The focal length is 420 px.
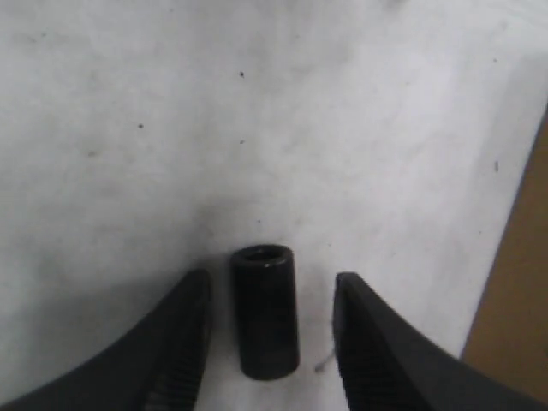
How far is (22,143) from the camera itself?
9.8cm

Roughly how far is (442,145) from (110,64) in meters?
0.11

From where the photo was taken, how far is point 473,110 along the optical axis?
0.507 feet

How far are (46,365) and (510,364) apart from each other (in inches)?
5.83

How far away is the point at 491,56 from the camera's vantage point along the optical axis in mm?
155

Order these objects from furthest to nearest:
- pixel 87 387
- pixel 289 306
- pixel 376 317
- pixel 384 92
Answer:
pixel 384 92 → pixel 289 306 → pixel 376 317 → pixel 87 387

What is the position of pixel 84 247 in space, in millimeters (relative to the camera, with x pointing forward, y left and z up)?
(106, 48, -15)

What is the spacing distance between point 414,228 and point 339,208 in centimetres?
3.3

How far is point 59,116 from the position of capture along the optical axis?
0.10 meters

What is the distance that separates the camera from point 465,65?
15.0 centimetres

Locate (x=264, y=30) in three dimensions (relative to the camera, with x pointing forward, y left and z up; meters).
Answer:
(0.118, 0.003, 0.044)

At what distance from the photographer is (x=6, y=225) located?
9.8 centimetres

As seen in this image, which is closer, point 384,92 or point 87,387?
point 87,387

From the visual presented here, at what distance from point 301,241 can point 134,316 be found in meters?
0.05

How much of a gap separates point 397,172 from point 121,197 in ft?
0.29

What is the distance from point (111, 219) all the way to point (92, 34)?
0.149 feet

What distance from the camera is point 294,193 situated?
0.421 ft

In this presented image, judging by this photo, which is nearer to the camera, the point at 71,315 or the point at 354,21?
the point at 71,315

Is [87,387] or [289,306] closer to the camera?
[87,387]

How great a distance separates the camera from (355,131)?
135mm

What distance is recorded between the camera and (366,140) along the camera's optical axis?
0.14 meters

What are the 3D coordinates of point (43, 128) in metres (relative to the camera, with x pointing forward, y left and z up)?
(0.099, 0.055, 0.014)

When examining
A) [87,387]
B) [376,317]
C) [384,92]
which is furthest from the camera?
[384,92]
